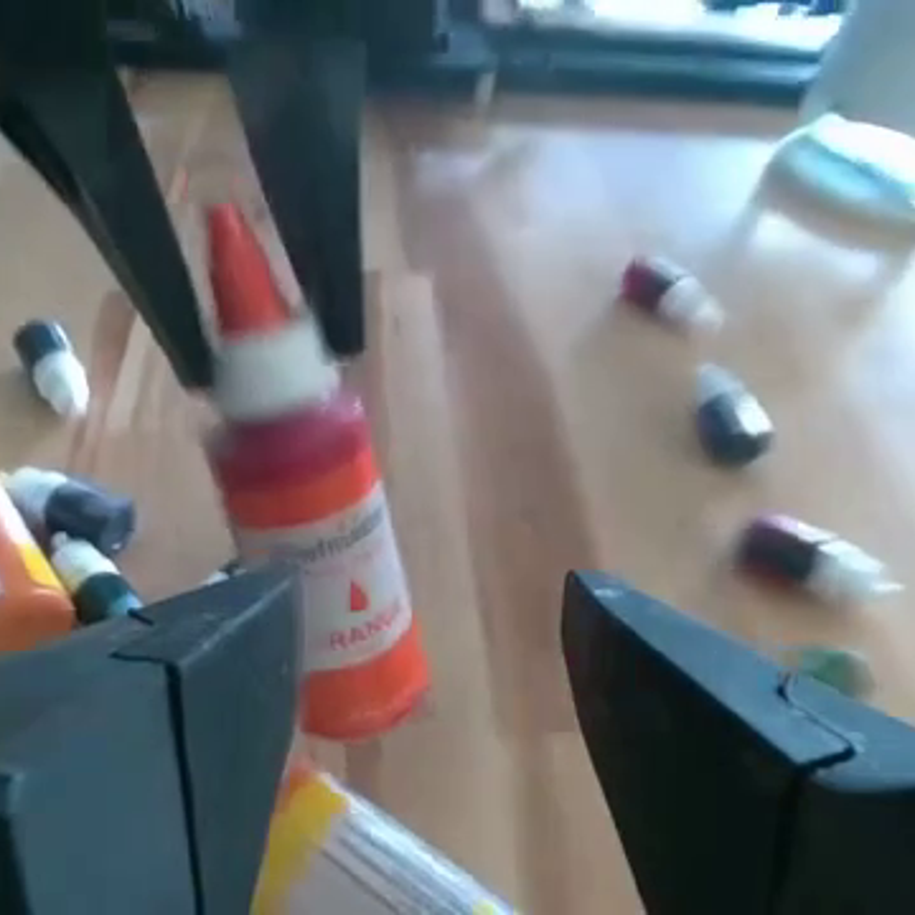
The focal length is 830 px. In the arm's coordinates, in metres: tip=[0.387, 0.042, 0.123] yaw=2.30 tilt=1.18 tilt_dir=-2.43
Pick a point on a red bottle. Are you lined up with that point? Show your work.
Red bottle: pixel (291, 443)
Where the gripper would land if lowered vertically: (401, 876)
Offset right in the picture ≈ -0.024 m
Offset up in the picture ≈ 0.048 m
Picture right, in the arm's axes = (cos(yaw), sin(yaw)) = (cos(2.30), sin(2.30)) = (-0.666, 0.746)
Picture up, in the arm's axes = (-sin(yaw), cos(yaw)) = (-0.746, -0.666)
Move = offset right × picture right + offset up × picture up = -0.024 × (-0.666, 0.746) + 0.048 × (-0.746, -0.666) = (-0.020, -0.050) m
Goal = tip + move = (0.387, 0.042) + (-0.020, -0.050) = (0.367, -0.008) m
Distance to move = √((-0.020)² + (-0.050)²) = 0.054 m
Lined up (within 0.02 m)? 0.054 ≥ 0.02, so no
